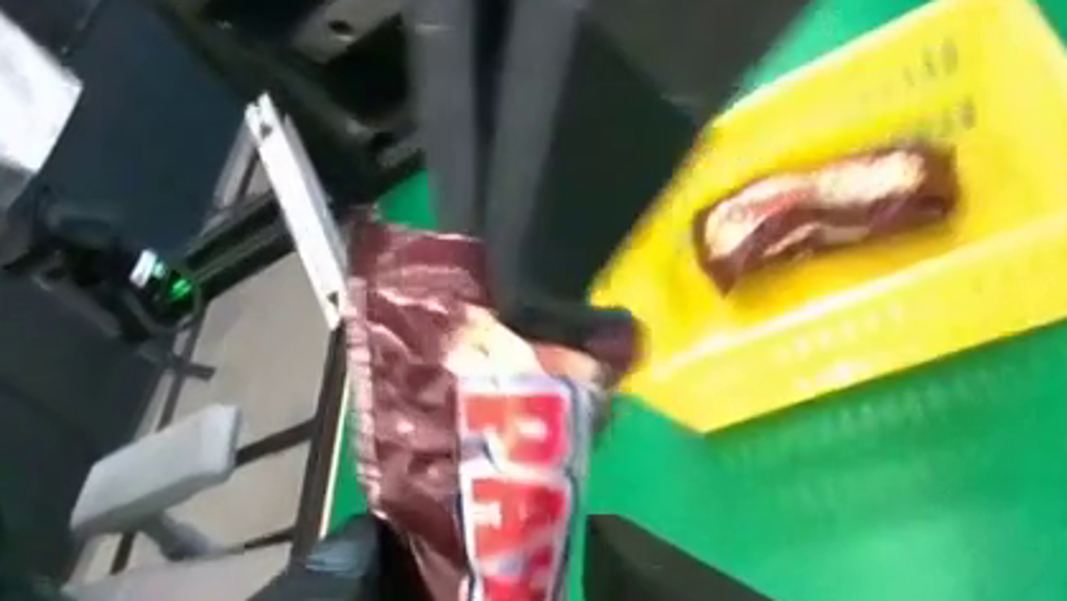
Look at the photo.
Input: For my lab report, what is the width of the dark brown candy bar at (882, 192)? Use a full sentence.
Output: The dark brown candy bar at (882, 192) is roughly 3.0 centimeters across.
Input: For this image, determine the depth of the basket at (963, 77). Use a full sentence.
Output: Seen from the camera, the basket at (963, 77) lies at a depth of 28.2 centimeters.
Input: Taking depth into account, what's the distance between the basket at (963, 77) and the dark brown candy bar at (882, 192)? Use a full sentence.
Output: Taking depth into account, the basket at (963, 77) and the dark brown candy bar at (882, 192) are 4.9 centimeters apart.
